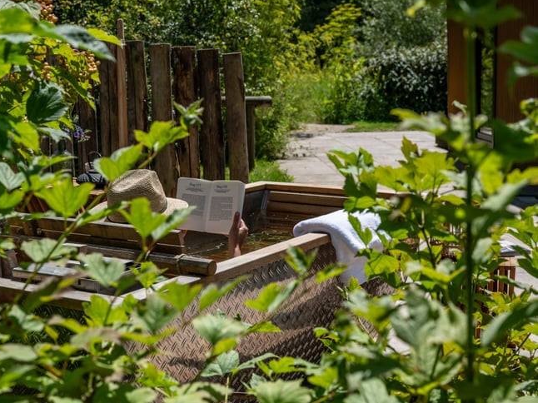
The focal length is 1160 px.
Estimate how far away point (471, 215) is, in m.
2.357
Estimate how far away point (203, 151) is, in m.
7.091
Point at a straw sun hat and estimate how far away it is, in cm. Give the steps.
Position in the image: (140, 190)
Opposite edges: (107, 191), (186, 202)
Span in pixels = sqrt((186 - 107)**2 + (202 - 191)**2) = 80 px
Real span ~ 33.8 cm
Depth = focal length * real span / span in pixels = 1160 * 33.8 / 80 = 490.1 cm
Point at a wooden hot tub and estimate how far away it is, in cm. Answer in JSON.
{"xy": [221, 272], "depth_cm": 405.3}
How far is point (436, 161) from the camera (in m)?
2.660
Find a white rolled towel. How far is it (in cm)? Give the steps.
Position in the image: (345, 239)
Opposite edges: (314, 217), (366, 258)
Span in pixels = sqrt((366 - 314)**2 + (258 - 217)**2) = 66 px
Real span ~ 26.4 cm
Depth = focal length * real span / span in pixels = 1160 * 26.4 / 66 = 464.0 cm
